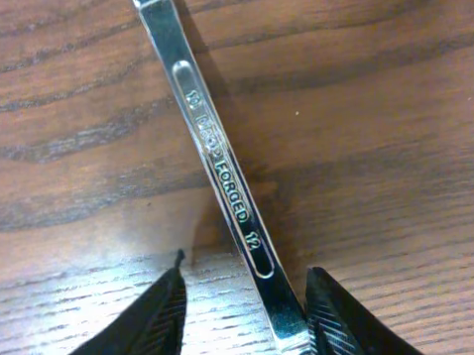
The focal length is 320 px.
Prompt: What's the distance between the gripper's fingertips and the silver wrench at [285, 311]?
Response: From the fingertips, the distance to the silver wrench at [285, 311] comes to 2 centimetres.

